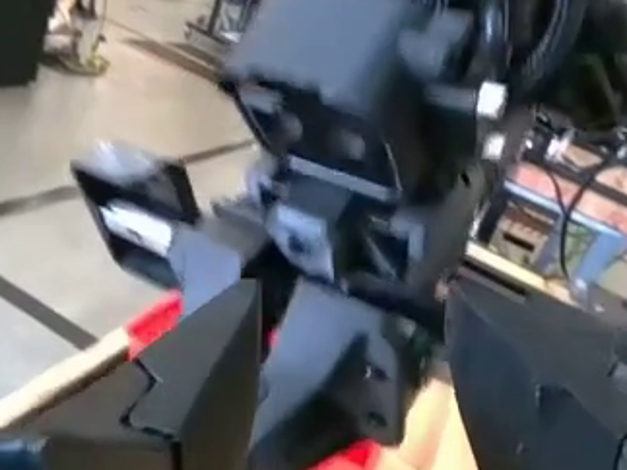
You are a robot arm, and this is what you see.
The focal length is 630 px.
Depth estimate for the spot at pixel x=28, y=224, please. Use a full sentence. The estimated depth of the spot at pixel x=28, y=224 from the camera is 7.1ft.
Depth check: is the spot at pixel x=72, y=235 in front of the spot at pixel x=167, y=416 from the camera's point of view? no
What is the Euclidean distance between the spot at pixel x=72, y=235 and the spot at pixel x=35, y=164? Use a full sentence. The segment joining the spot at pixel x=72, y=235 and the spot at pixel x=35, y=164 has a length of 1.9ft.
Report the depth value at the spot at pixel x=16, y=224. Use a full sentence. The z-distance from the camera to the spot at pixel x=16, y=224 is 7.0ft.
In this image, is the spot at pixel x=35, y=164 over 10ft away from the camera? no
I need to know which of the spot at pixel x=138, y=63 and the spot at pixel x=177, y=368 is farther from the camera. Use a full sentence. In this photo, of the spot at pixel x=138, y=63 and the spot at pixel x=177, y=368, the more distant one is the spot at pixel x=138, y=63.
